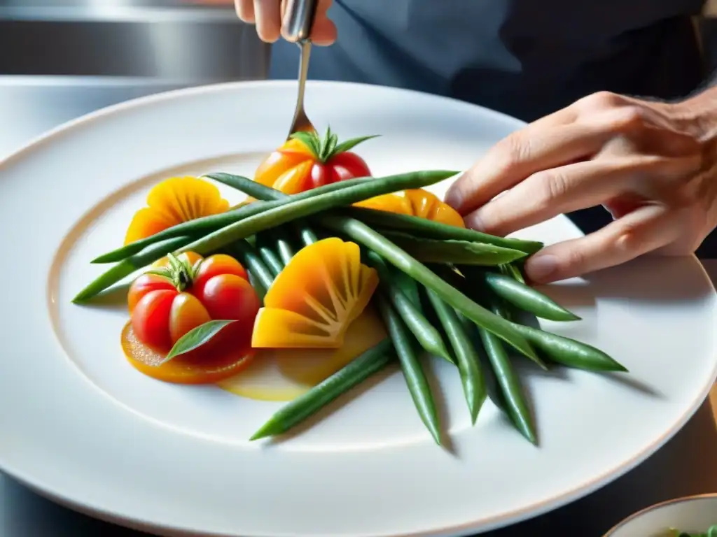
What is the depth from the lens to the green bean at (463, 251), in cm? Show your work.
Edges: (383, 235), (527, 255)
True span across the view ≈ 6.0 cm
Apparent span = √((527 − 383)² + (255 − 235)²) = 145 px
Focal length ≈ 1210 px
Depth = focal length × true span ÷ apparent span = 1210 × 6.0 ÷ 145 = 50.1 cm
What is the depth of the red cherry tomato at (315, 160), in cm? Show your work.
Edges: (259, 165), (376, 137)
True span across the view ≈ 5.5 cm
Apparent span = √((376 − 259)² + (165 − 137)²) = 120 px
Depth = focal length × true span ÷ apparent span = 1210 × 5.5 ÷ 120 = 55.5 cm
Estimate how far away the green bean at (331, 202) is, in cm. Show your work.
Edges: (180, 251), (446, 170)
True span across the view ≈ 11.7 cm
Apparent span = √((446 − 180)² + (251 − 170)²) = 278 px
Depth = focal length × true span ÷ apparent span = 1210 × 11.7 ÷ 278 = 50.9 cm
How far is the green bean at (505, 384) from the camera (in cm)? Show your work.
Edges: (489, 331), (530, 442)
True span across the view ≈ 4.5 cm
Apparent span = √((530 − 489)² + (442 − 331)²) = 118 px
Depth = focal length × true span ÷ apparent span = 1210 × 4.5 ÷ 118 = 46.1 cm
